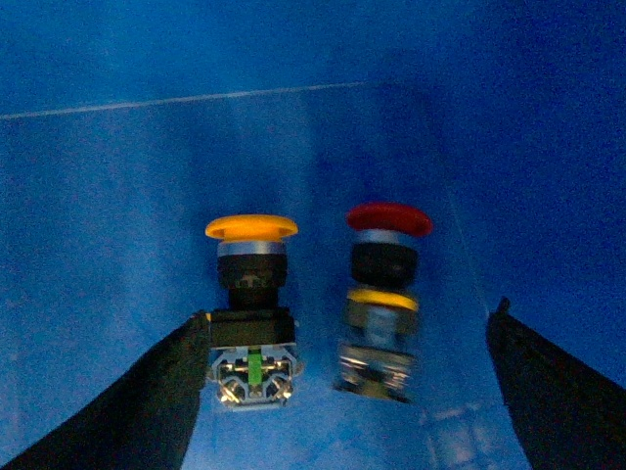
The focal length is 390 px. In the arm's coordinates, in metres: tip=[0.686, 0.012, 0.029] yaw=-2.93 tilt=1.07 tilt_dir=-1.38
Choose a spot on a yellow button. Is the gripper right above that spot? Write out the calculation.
Yellow button: pixel (250, 228)
Going straight down, the gripper lands at: (319, 391)
Offset right in the image ≈ -0.033 m
Offset up in the image ≈ 0.056 m
Image right, in the arm's axes = (cos(yaw), sin(yaw)) = (cos(-2.93), sin(-2.93)) = (-0.978, -0.210)
Image up, in the arm's axes = (-sin(yaw), cos(yaw)) = (0.210, -0.978)
Move = offset right * image right + offset up * image up = -0.033 * (-0.978, -0.210) + 0.056 * (0.210, -0.978) = (0.044, -0.048) m
New position = tip + move = (0.686, 0.012) + (0.044, -0.048) = (0.730, -0.036) m
Length of the move = sqrt(0.044^2 + (-0.048)^2) = 0.065 m
Lined up (within 0.02 m)? 0.065 >= 0.02, so no
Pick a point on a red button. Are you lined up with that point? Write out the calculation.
Red button: pixel (388, 220)
Going straight down, the gripper lands at: (319, 391)
Offset right in the image ≈ 0.027 m
Offset up in the image ≈ 0.066 m
Image right, in the arm's axes = (cos(yaw), sin(yaw)) = (cos(-2.93), sin(-2.93)) = (-0.978, -0.210)
Image up, in the arm's axes = (-sin(yaw), cos(yaw)) = (0.210, -0.978)
Move = offset right * image right + offset up * image up = 0.027 * (-0.978, -0.210) + 0.066 * (0.210, -0.978) = (-0.013, -0.070) m
New position = tip + move = (0.686, 0.012) + (-0.013, -0.070) = (0.673, -0.058) m
Length of the move = sqrt((-0.013)^2 + (-0.070)^2) = 0.071 m
Lined up (within 0.02 m)? 0.071 >= 0.02, so no
